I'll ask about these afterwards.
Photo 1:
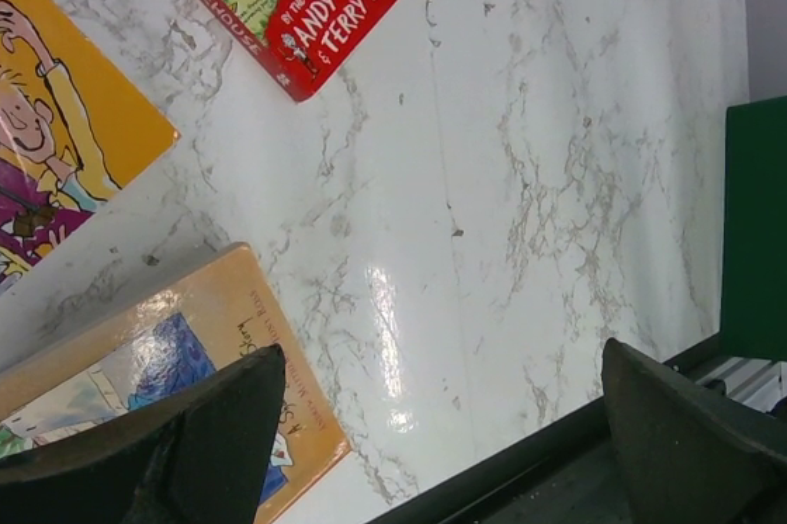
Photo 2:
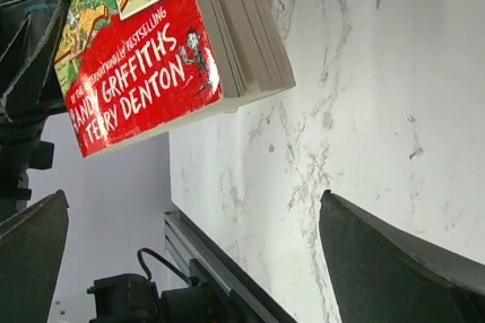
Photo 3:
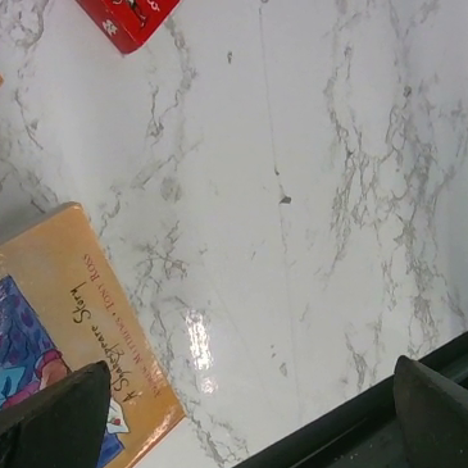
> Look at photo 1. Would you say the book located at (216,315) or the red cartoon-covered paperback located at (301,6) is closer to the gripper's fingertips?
the book
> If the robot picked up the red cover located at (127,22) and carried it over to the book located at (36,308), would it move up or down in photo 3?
down
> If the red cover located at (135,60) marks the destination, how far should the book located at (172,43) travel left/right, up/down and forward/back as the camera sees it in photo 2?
left by 1.7 cm, down by 0.2 cm, forward by 2.1 cm
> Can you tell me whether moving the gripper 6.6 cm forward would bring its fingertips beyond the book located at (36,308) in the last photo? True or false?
true
